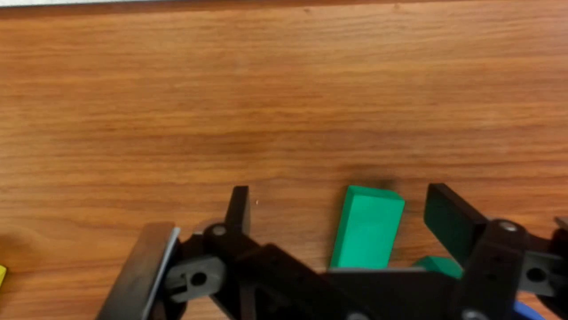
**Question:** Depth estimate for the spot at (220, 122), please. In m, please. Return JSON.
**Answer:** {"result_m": 0.173}

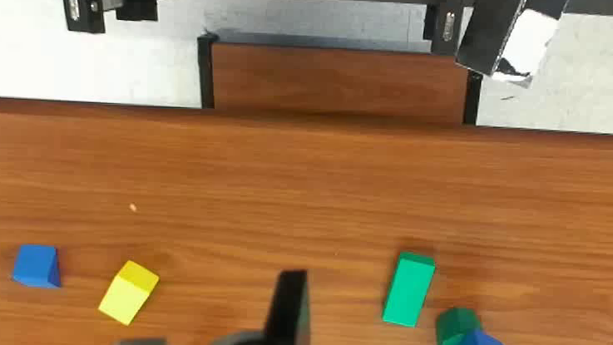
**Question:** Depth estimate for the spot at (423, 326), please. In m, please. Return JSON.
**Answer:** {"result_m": 0.508}

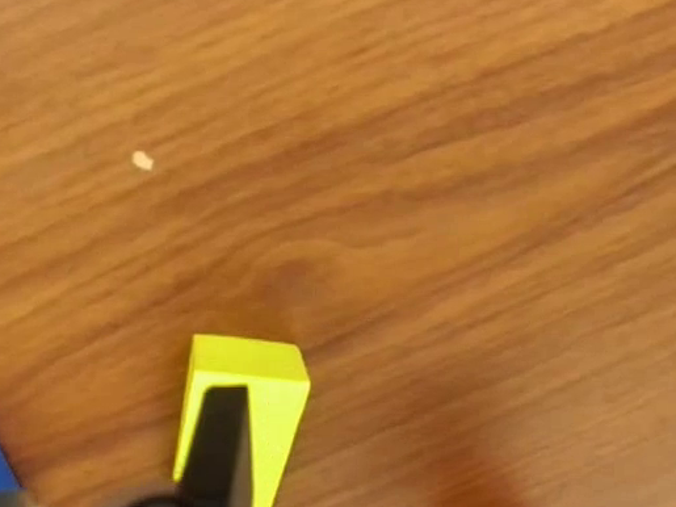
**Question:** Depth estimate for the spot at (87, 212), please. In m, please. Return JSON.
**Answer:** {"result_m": 0.247}

